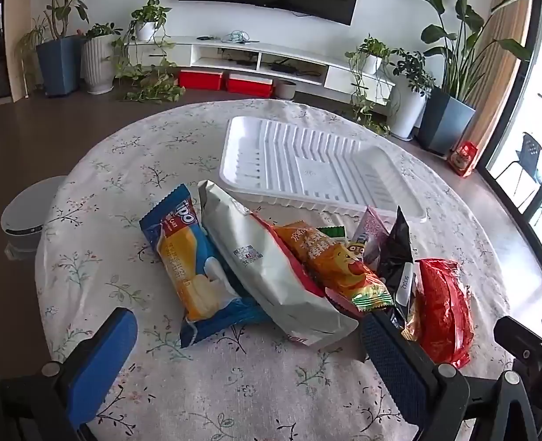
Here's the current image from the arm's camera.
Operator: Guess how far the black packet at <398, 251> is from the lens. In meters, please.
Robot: about 0.231 metres
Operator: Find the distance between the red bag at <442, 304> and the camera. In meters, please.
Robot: about 0.198 metres
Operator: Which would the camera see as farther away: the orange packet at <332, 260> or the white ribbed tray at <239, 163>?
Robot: the white ribbed tray
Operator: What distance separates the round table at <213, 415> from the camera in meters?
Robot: about 0.166 metres
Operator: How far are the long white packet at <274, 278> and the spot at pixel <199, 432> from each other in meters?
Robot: about 0.134 metres
